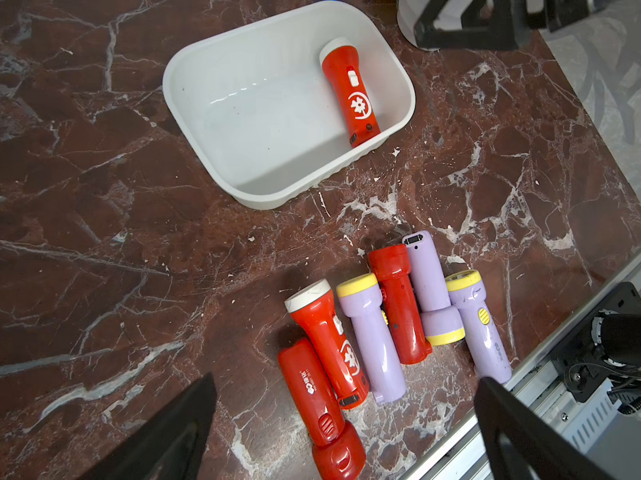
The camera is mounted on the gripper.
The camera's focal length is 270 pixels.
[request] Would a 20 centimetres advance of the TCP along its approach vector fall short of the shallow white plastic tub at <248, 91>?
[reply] yes
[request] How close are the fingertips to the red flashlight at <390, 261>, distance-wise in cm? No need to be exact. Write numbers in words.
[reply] twenty centimetres
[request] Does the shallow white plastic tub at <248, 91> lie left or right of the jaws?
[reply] left
